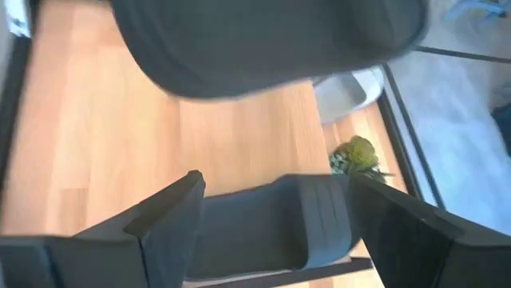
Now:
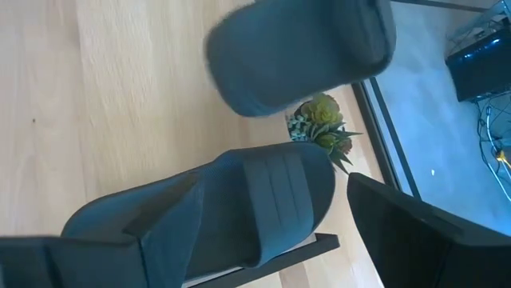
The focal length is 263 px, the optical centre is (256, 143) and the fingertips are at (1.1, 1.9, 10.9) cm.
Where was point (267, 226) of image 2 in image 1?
[315, 239]
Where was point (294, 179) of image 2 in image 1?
[335, 204]
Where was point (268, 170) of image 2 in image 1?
[316, 194]
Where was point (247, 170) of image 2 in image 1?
[300, 191]
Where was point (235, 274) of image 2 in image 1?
[282, 275]
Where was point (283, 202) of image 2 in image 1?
[327, 222]
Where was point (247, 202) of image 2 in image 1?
[299, 218]
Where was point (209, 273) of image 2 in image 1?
[265, 270]
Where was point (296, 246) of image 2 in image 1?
[334, 263]
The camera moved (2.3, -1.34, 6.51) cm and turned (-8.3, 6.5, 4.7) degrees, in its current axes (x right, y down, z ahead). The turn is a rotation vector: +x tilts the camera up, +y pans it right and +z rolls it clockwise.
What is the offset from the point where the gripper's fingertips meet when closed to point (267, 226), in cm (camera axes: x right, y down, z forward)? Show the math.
In image 1: (315, 239)
Lens distortion: small
With the camera's turn undone = (315, 239) rotated by (8.3, -6.5, -4.7) degrees = (288, 193)
Shift in y = 193 − 226 = -33 px
Pixels from centre = 193 − 143 = 50 px
Depth = (focal length × move down − pixels from centre × move ahead) / shift = (263 × (-1.34) − 50 × 6.51) / (-33) = (-352.42 − 325.5) / (-33) = -677.92 / (-33) = 20.5 cm
Right of the camera = (x − centre x) × depth / focal length = (267 − 256) × 20.5 / 263 = 0.9 cm
Down from the camera = (y − centre y) × depth / focal length = (226 − 143) × 20.5 / 263 = 6.5 cm
From the fingertips = (right, down, depth) − fingertips = (0.9, 6.5, 20.5) − (1.1, 1.9, 10.9) = (-0.2, 4.6, 9.6) cm
Is that point where the fingertips would close? no
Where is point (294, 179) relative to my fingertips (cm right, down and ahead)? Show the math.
In image 1: (335, 204)
Lens distortion: small
With the camera's turn undone = (335, 204) rotated by (8.3, -6.5, -4.7) degrees = (305, 159)
Shift in y = 159 − 179 = -20 px
Pixels from centre = 159 − 143 = 16 px
Depth = (focal length × move down − pixels from centre × move ahead) / shift = (263 × (-1.34) − 16 × 6.51) / (-20) = (-352.42 − 104.16) / (-20) = -456.58 / (-20) = 22.8 cm
Right of the camera = (x − centre x) × depth / focal length = (294 − 256) × 22.8 / 263 = 3.3 cm
Down from the camera = (y − centre y) × depth / focal length = (179 − 143) × 22.8 / 263 = 3.1 cm
From the fingertips = (right, down, depth) − fingertips = (3.3, 3.1, 22.8) − (1.1, 1.9, 10.9) = (2.2, 1.2, 11.9) cm
Is that point where the fingertips would close? no
